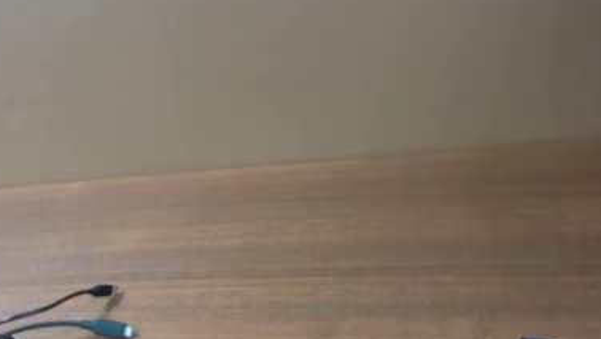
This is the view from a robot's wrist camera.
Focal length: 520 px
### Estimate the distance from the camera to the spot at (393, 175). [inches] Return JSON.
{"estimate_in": 22.6}

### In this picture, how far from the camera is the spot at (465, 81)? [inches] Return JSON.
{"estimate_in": 22.8}

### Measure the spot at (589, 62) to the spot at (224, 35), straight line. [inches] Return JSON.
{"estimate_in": 15.5}

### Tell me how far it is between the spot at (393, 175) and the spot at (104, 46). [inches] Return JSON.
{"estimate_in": 14.5}

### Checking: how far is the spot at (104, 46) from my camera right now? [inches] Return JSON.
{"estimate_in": 23.7}

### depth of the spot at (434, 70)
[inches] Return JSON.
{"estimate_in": 22.8}

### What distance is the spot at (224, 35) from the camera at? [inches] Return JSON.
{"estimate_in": 22.9}

